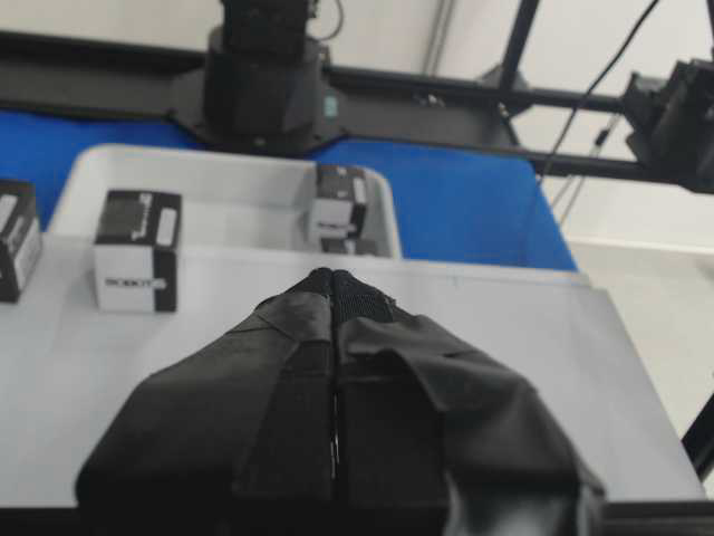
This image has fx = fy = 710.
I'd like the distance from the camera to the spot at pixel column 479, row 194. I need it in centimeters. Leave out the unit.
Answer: 74
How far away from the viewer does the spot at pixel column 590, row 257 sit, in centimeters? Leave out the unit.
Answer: 208
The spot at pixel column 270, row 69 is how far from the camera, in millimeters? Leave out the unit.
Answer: 712
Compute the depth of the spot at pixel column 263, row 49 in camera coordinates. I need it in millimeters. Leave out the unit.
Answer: 716
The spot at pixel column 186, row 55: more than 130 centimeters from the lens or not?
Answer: No
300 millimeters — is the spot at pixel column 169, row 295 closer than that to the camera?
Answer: No
